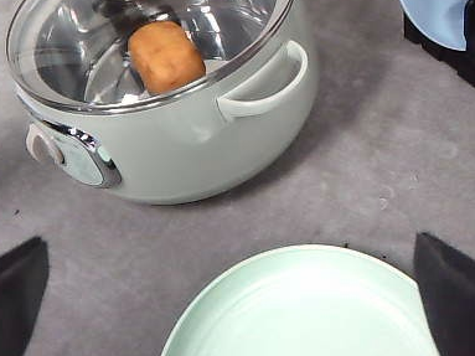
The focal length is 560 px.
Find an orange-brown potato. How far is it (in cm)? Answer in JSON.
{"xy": [166, 58], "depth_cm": 46.1}
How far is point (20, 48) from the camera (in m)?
0.46
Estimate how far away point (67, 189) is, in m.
0.52
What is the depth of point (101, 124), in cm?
39.0
